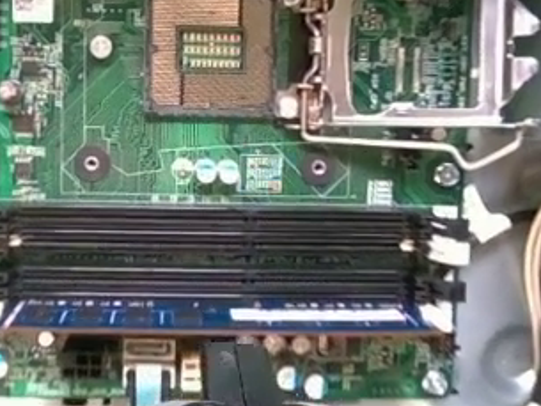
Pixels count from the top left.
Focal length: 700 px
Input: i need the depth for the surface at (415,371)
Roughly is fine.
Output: 25 centimeters
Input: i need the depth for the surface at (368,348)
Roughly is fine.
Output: 25 centimeters
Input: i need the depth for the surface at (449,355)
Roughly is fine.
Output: 25 centimeters
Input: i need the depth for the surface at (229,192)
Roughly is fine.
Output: 23 centimeters
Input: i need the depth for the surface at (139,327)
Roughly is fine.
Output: 21 centimeters
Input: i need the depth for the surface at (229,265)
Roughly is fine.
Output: 23 centimeters
